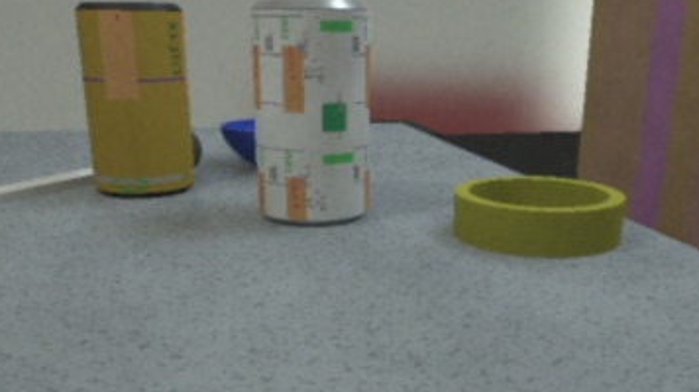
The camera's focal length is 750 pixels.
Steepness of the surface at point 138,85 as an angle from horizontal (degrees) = 90
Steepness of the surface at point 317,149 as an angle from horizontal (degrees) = 90
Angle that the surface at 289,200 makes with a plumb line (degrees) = 0
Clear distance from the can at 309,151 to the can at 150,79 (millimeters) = 74
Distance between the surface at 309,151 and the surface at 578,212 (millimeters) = 147
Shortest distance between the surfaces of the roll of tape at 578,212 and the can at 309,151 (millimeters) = 53
